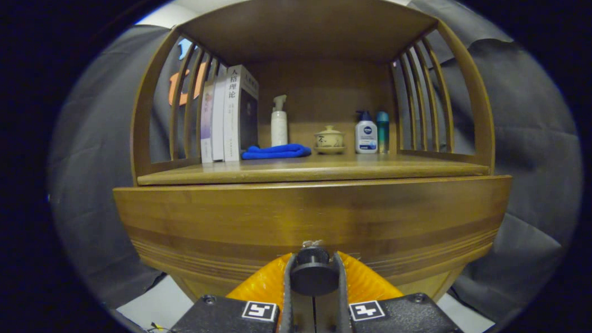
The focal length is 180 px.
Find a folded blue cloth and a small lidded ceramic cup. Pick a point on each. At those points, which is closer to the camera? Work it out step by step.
Folded blue cloth: at (277, 152), depth ≈ 38.1 cm
Small lidded ceramic cup: at (329, 138), depth ≈ 44.1 cm
Depths: 38.1 < 44.1
Answer: folded blue cloth
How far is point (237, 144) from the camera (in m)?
0.36
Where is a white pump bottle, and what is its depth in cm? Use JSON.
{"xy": [279, 122], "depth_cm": 45.7}
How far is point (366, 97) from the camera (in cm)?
48.1
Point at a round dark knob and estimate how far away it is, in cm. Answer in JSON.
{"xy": [313, 272], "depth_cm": 10.3}
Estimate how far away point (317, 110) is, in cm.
49.2
